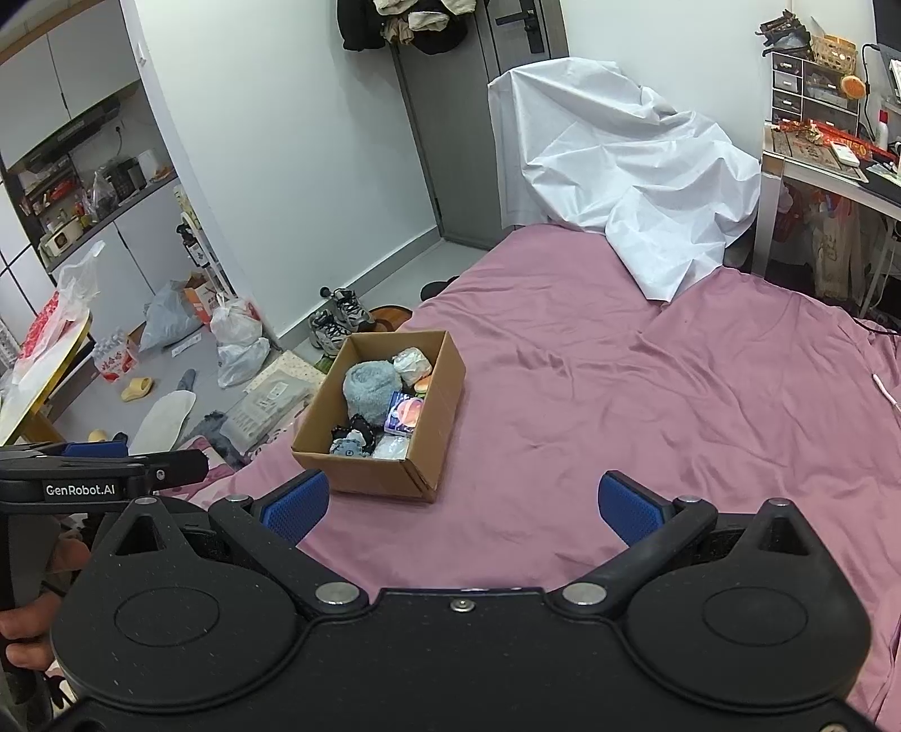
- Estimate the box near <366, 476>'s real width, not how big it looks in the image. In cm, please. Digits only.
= 17.9
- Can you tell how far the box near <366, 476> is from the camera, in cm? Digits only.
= 43.9
